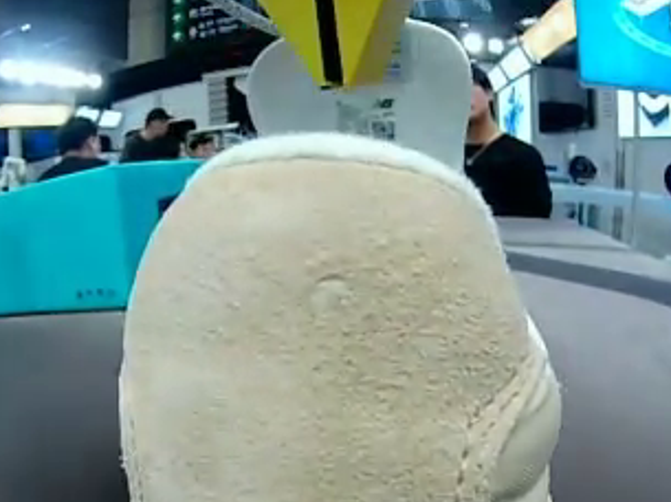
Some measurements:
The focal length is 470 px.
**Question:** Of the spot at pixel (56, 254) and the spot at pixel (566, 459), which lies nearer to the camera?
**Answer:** the spot at pixel (566, 459)

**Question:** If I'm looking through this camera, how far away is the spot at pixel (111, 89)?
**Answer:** approx. 640 centimeters

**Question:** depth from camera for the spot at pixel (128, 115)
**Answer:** approx. 647 centimeters

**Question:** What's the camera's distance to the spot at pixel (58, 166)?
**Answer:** approx. 183 centimeters

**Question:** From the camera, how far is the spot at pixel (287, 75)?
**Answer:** approx. 13 centimeters

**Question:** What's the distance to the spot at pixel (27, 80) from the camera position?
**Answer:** approx. 552 centimeters

